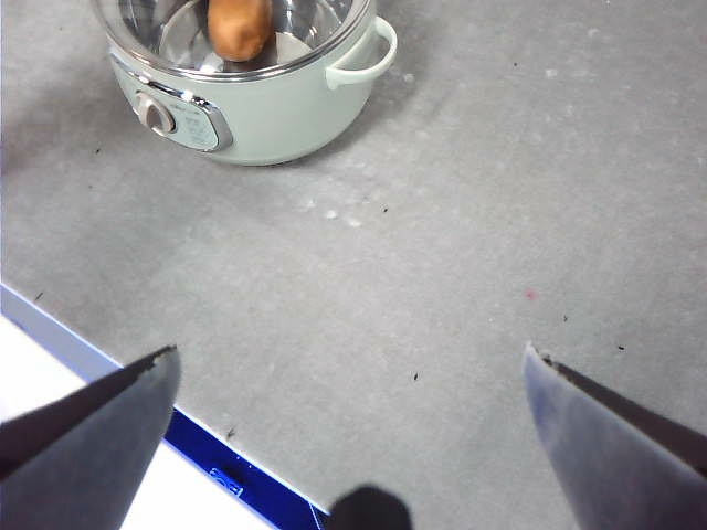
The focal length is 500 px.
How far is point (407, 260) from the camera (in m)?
0.48
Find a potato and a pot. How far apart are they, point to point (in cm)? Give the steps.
Potato: pixel (240, 29), depth ≈ 44.2 cm
Pot: pixel (277, 112), depth ≈ 42.2 cm
Gap across the image ≈ 8.7 cm
Depth gap = 44.2 − 42.2 = 2.0 cm
Total distance = √(gap across the image² + depth gap²) = √(8.7² + 2.0²) = 8.9 cm
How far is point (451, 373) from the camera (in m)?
0.44
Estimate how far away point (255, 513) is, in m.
0.40
